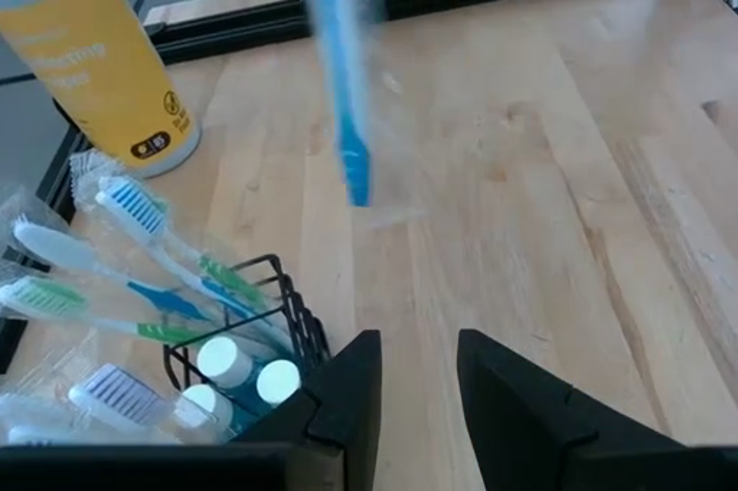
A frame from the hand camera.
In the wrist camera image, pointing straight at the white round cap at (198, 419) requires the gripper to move down.
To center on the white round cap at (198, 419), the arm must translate left.
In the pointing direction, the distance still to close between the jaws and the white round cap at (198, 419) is 68 mm.
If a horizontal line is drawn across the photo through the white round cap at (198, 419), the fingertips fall above it.
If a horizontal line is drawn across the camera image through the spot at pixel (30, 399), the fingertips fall above it.
